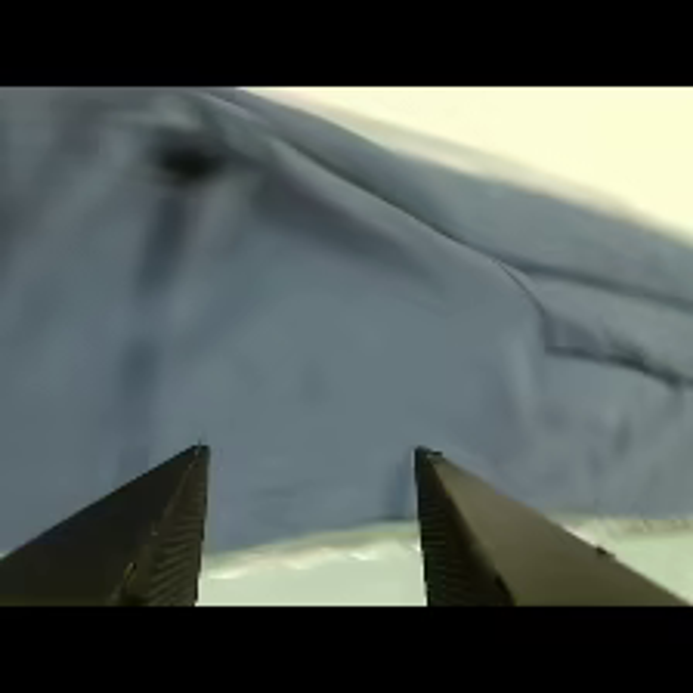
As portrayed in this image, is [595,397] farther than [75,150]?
Yes

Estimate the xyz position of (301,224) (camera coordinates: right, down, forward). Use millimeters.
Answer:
(-9, -55, 302)

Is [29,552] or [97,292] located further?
[97,292]

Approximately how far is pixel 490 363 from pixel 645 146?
157 millimetres

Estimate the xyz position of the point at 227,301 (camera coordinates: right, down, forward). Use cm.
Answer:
(-3.7, -2.2, 28.9)

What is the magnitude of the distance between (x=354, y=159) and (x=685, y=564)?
1.067ft

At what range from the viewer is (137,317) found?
0.893 feet

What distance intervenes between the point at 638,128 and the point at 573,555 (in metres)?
0.382

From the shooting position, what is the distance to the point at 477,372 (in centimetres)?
35.6

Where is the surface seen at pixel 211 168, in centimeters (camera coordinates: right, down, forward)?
(-4.2, -7.2, 28.1)

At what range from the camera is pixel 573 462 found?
0.396 meters

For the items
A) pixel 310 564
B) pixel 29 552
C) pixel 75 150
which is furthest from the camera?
pixel 310 564

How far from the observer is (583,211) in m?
0.385

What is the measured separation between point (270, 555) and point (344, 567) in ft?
0.125

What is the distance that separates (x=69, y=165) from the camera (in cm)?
25.5

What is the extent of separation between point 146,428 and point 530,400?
19.7 centimetres

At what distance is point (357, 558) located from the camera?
0.329 meters

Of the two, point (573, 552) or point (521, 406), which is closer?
point (573, 552)

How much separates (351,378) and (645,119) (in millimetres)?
229

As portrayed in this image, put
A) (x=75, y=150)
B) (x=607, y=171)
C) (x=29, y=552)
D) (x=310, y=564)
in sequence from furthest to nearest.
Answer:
1. (x=607, y=171)
2. (x=310, y=564)
3. (x=75, y=150)
4. (x=29, y=552)

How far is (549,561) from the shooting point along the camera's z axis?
0.248 feet

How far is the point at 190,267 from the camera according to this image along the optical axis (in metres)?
0.281

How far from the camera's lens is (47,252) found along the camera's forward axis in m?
0.254
